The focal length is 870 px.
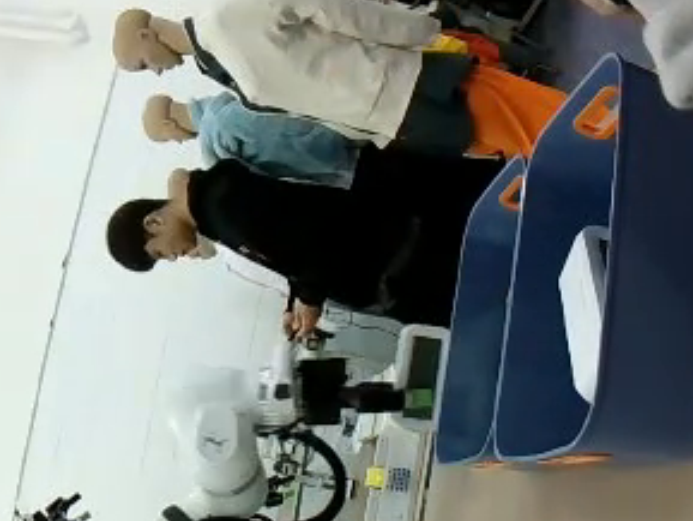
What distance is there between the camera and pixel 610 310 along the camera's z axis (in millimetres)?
506

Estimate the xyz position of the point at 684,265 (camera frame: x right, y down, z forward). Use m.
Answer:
(0.215, -0.001, 0.528)

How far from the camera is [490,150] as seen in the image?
2.30m

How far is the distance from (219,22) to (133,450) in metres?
3.28

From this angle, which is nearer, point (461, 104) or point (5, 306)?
point (461, 104)

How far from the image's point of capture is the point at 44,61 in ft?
16.92

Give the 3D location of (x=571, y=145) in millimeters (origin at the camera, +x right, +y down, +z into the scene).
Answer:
(190, -100, 719)

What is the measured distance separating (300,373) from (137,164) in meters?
4.40

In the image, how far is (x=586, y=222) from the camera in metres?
0.74

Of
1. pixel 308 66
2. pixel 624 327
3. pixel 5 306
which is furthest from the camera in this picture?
pixel 5 306

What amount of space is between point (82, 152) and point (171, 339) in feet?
4.22

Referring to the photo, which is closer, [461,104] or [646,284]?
[646,284]

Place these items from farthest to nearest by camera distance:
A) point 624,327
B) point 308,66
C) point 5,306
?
point 5,306
point 308,66
point 624,327

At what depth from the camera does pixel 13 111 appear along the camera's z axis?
4.99m

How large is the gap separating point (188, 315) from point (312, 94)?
10.024 ft

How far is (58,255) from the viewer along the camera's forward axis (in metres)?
4.95

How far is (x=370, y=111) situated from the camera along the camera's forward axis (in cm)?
224.7

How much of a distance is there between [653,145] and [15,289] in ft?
15.63

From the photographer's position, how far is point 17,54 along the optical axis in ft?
16.68

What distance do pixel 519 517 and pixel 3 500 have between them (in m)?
4.40

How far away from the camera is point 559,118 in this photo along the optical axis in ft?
2.30

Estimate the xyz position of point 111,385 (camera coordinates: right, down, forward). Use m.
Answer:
(-1.364, 0.706, 4.880)
